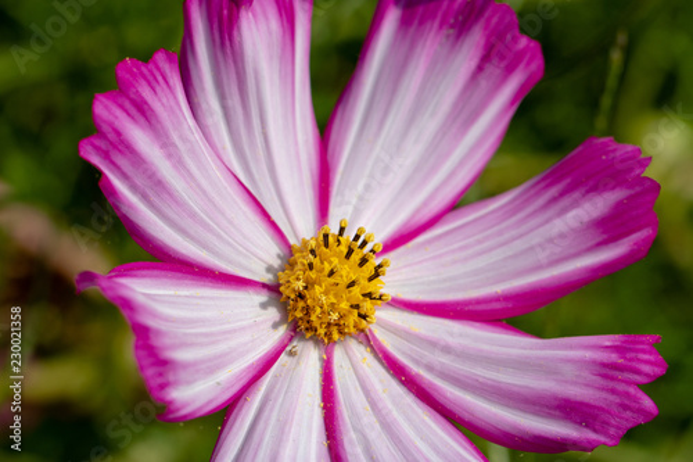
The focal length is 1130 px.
**Give the 3D distance separating the pink and white petal at 521,380 and the flower disc florets at 334,283.**
~1.0 in

**Is the flower disc florets's width under 1 in?**
Yes

**Measure longest side of the pink and white petal at 521,380.**
1.3 in or so.

